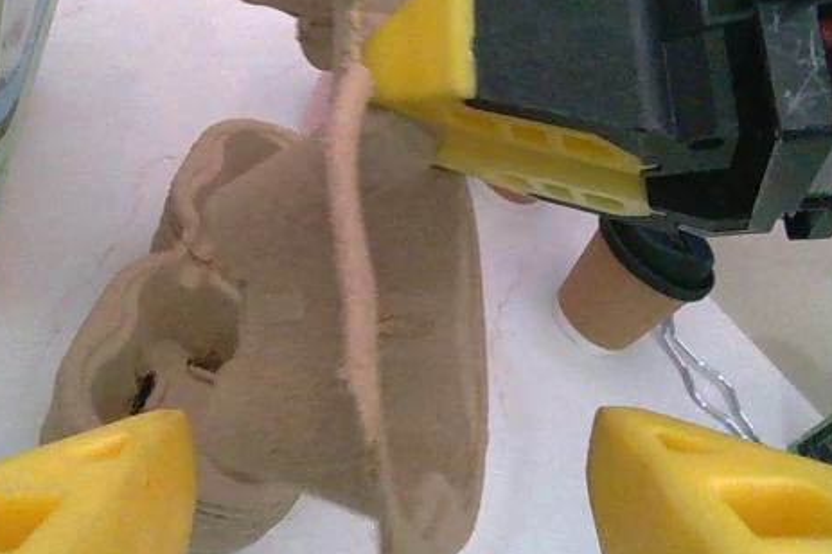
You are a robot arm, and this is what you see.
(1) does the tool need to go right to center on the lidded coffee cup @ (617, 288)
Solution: yes
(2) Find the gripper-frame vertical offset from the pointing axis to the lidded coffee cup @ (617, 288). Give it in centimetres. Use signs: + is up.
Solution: -20.1
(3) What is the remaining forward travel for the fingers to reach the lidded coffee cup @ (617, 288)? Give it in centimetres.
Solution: 33.3
